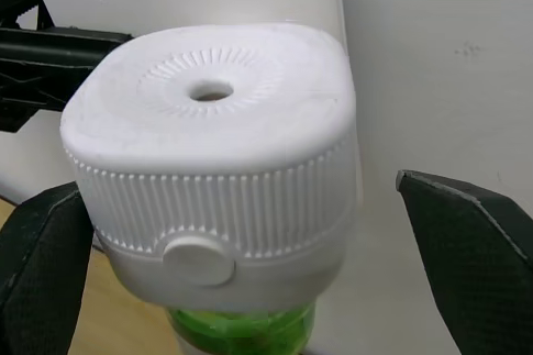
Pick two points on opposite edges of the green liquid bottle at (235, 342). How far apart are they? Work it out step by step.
True size ≈ 3.4 cm
Opposite edges: (180, 345), (308, 339)
Size in the image = √((308 - 180)² + (345 - 339)²) = 128 px
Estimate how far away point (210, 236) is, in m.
0.07
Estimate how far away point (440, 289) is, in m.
0.08
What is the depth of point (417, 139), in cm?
16.3
